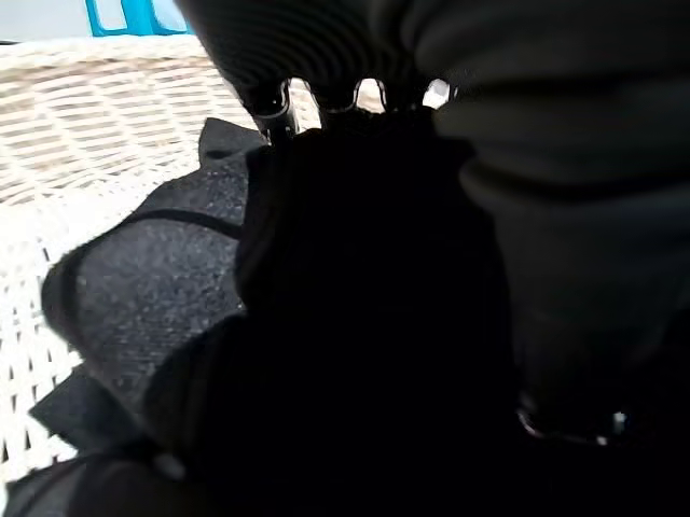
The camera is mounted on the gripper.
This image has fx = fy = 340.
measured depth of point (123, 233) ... 100 millimeters.
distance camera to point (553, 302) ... 68 millimeters.
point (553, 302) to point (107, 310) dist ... 111 millimeters.
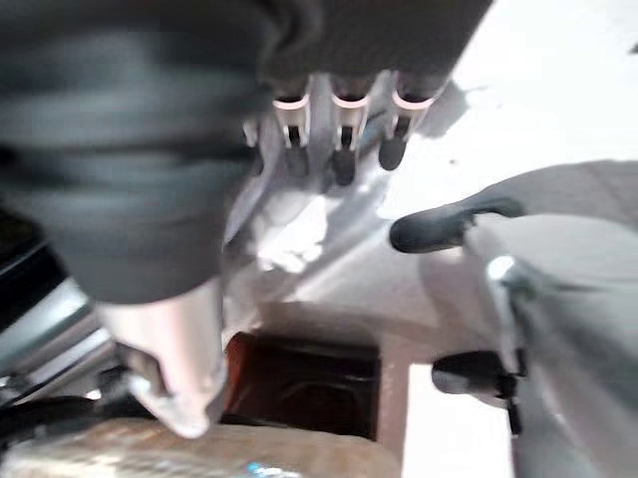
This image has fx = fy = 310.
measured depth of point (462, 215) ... 498 millimeters.
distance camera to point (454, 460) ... 660 millimeters.
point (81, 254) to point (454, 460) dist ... 814 millimeters.
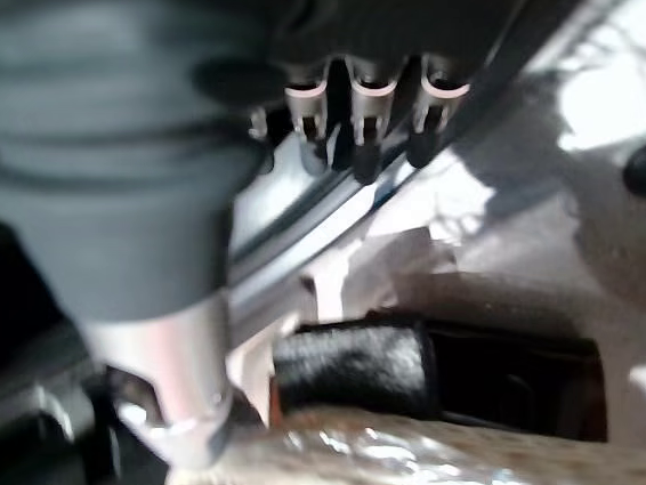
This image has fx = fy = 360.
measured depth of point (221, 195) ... 65 millimeters.
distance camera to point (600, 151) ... 467 millimeters.
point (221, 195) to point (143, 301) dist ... 26 millimeters.
